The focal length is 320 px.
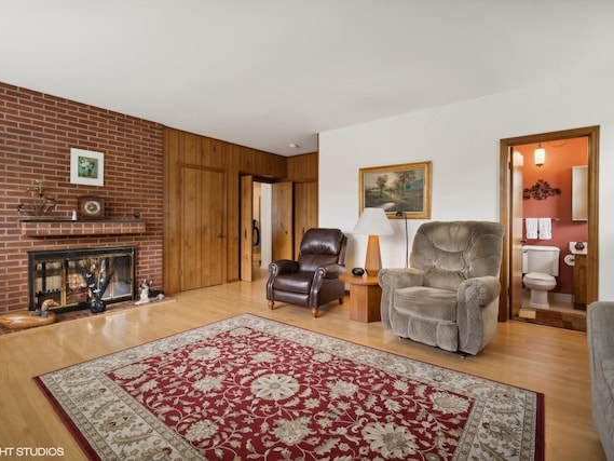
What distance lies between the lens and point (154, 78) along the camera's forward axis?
314 cm

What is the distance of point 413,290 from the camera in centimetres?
270

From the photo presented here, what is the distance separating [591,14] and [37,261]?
5.26 metres

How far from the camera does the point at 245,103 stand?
3.73m

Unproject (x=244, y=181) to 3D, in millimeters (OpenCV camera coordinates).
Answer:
(-1106, -870, 5758)

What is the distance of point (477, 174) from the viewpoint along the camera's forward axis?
346 cm

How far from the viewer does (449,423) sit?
5.31 feet

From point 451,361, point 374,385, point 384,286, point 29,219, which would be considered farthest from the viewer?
point 29,219

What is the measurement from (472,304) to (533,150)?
3463 millimetres

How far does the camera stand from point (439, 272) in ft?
9.83

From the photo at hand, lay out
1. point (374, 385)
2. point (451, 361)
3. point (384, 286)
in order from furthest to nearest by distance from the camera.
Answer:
1. point (384, 286)
2. point (451, 361)
3. point (374, 385)

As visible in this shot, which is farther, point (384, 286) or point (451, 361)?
point (384, 286)

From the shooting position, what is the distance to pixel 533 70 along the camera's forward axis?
277cm

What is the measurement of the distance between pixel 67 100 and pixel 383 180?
12.6 ft

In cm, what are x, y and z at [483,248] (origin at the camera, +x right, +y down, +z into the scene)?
(160, 16, 280)

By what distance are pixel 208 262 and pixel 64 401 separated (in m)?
3.41

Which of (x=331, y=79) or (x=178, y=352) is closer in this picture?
(x=178, y=352)

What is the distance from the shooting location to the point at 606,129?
9.05 feet

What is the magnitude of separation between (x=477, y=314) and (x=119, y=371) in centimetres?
258

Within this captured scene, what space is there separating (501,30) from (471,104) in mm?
1360

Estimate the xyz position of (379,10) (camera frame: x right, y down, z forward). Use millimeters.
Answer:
(474, -1431, 2053)

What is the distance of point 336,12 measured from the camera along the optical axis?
6.83 feet

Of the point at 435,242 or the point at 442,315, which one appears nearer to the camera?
the point at 442,315
